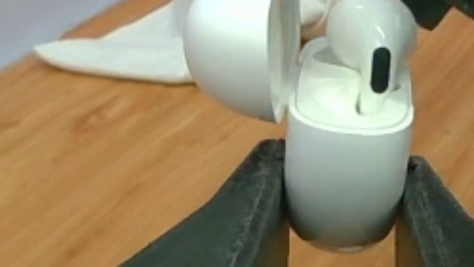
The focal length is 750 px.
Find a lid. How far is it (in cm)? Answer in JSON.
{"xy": [244, 21], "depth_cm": 11.5}
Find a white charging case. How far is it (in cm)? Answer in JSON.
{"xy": [345, 159], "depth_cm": 11.2}
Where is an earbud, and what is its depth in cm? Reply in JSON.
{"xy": [370, 25], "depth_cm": 12.6}
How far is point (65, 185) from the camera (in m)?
0.528
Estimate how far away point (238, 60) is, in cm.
11.4
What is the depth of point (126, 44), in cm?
69.6
